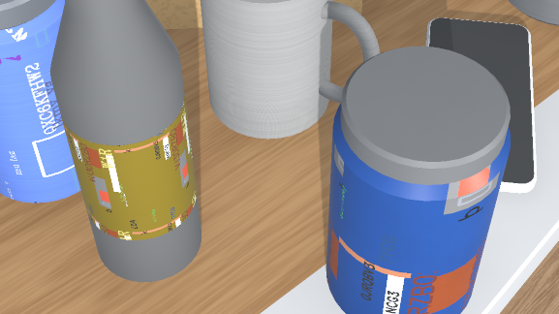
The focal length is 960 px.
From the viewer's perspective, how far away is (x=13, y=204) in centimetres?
57.1

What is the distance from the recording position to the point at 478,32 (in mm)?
653

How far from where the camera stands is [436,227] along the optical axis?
42.9cm

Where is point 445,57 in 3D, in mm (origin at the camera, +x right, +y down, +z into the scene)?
(77, -46, 444)

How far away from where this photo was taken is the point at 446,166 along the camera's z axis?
403mm

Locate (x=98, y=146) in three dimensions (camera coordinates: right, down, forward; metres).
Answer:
(-0.084, -0.005, 0.449)

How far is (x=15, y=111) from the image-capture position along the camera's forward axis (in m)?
0.506

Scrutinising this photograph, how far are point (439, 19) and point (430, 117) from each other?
10.20 inches

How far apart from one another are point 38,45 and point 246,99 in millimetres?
142

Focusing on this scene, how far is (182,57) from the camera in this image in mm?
652

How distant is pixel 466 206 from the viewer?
424 mm

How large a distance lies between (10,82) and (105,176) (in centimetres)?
7.4

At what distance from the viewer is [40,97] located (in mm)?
504

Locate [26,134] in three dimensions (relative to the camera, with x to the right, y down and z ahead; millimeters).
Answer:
(-136, -12, 519)

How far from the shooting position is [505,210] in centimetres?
56.4
